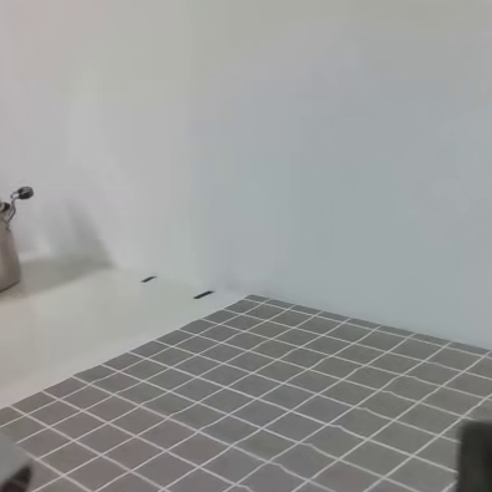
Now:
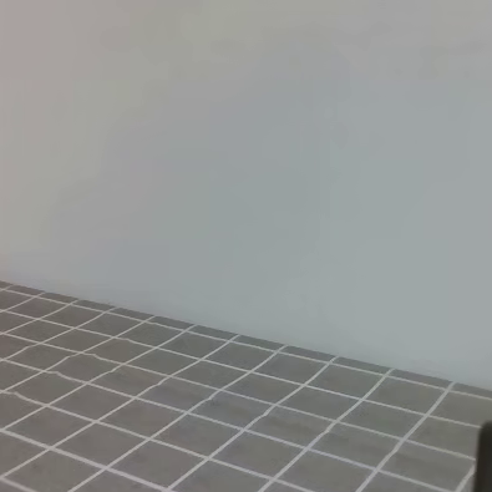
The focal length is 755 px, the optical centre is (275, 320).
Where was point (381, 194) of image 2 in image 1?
out of view
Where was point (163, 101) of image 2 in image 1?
[472, 168]
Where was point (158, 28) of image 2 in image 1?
[473, 110]
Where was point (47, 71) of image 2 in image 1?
[366, 143]
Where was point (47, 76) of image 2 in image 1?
[366, 147]
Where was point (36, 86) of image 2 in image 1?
[355, 155]
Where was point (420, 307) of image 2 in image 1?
out of view
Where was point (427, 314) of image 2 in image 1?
out of view
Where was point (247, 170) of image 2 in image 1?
out of view
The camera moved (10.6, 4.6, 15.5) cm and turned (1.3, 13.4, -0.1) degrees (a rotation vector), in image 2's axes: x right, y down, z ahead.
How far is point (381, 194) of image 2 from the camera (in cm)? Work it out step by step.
In image 1: out of view, so can't triangulate
Depth ≈ 54.9 cm
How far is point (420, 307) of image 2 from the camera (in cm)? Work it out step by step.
In image 1: out of view, so can't triangulate
Depth ≈ 56.3 cm
